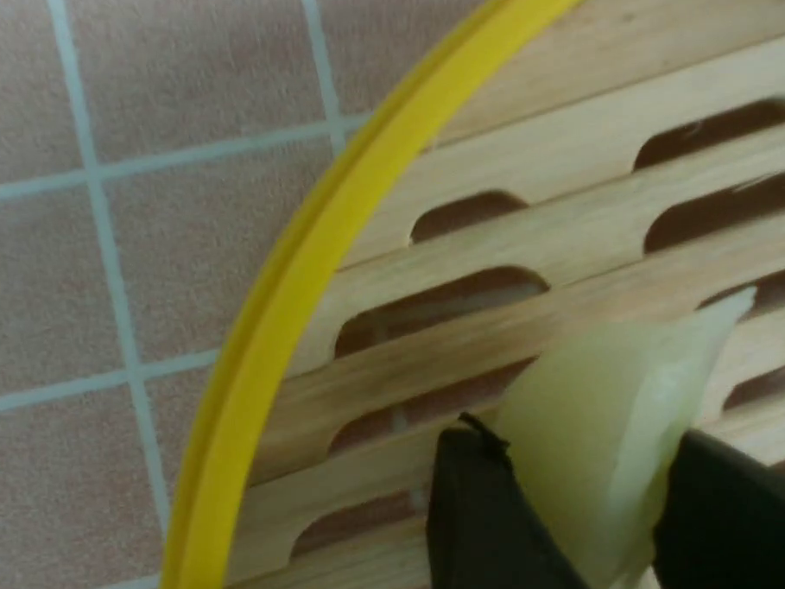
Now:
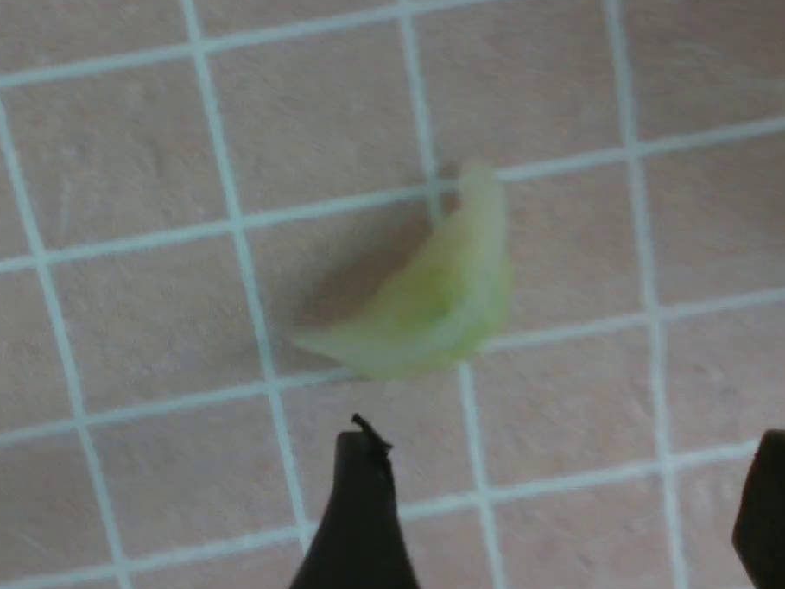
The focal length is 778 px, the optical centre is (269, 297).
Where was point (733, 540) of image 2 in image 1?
on the gripper
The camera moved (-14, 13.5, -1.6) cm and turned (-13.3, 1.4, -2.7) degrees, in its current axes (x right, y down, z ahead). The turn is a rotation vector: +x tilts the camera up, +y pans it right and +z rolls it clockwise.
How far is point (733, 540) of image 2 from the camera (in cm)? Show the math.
Same point in image 1: it moves with the camera, so can't triangulate
Estimated depth ≈ 11.7 cm
